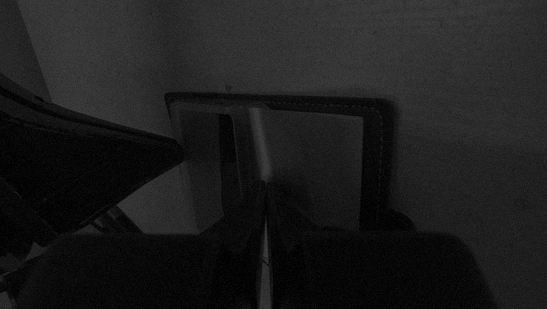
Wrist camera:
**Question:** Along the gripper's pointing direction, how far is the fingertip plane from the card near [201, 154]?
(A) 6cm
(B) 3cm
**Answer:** B

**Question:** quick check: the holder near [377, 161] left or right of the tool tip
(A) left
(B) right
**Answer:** B

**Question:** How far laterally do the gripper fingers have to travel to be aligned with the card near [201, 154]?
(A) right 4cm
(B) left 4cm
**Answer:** B

